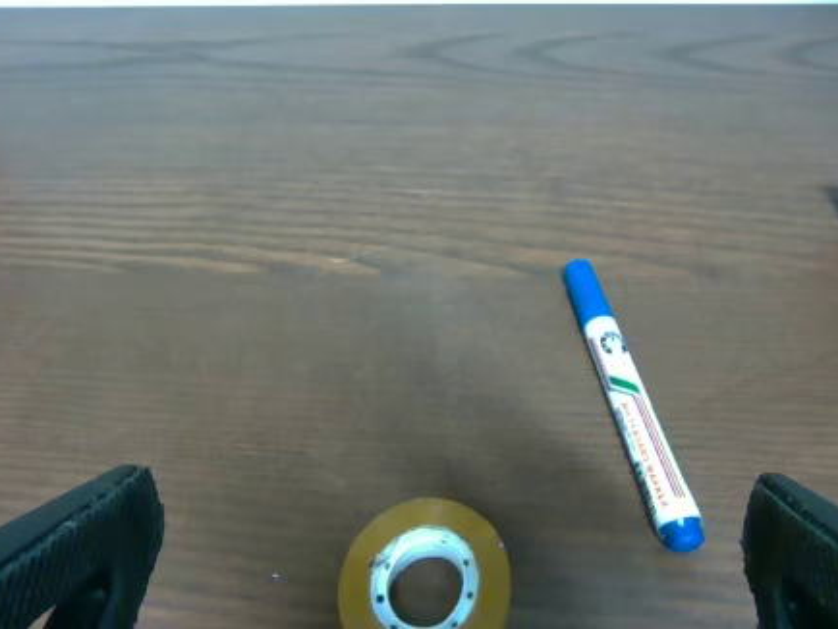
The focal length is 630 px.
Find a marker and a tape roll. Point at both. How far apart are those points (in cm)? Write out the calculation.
Marker: at (659, 475), depth ≈ 23.1 cm
Tape roll: at (427, 529), depth ≈ 21.6 cm
Difference across the image ≈ 8.6 cm
Depth difference = 23.1 - 21.6 = 1.5 cm
Total distance = sqrt(difference across the image^2 + depth difference^2) = sqrt(8.6^2 + 1.5^2) = 8.7 cm
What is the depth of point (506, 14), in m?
0.543
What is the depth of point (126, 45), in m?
0.521
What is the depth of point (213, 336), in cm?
30.0
